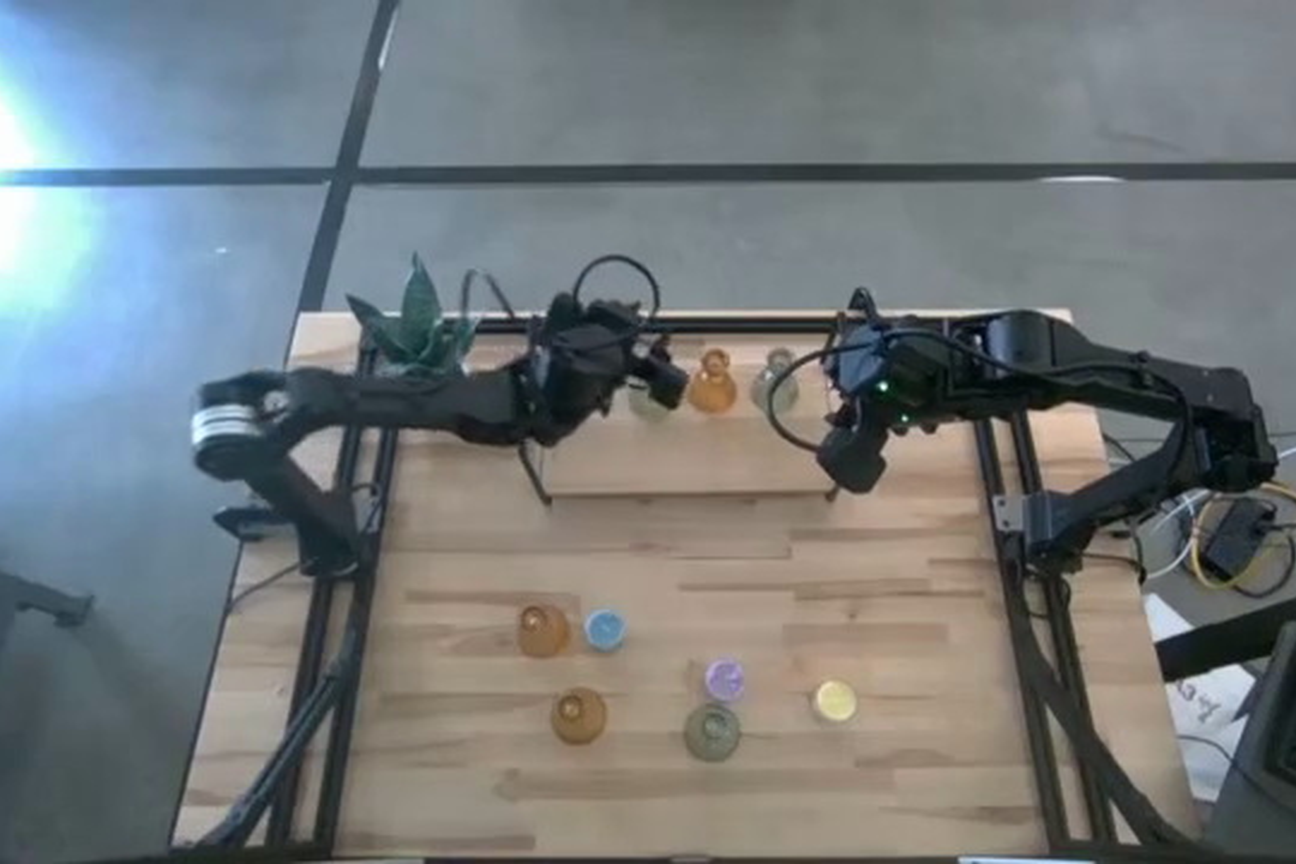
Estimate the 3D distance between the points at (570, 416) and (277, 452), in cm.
27.7
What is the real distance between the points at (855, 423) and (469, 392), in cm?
38.6
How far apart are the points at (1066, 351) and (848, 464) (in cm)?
21.2
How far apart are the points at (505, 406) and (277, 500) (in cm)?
26.9
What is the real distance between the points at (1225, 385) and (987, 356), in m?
0.199
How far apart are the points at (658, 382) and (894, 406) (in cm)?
26.2
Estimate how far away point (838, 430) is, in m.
0.735
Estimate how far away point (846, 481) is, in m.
0.744
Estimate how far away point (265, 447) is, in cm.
67.5
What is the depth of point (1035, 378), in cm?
58.5
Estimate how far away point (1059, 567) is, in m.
0.922
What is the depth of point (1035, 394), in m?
0.593
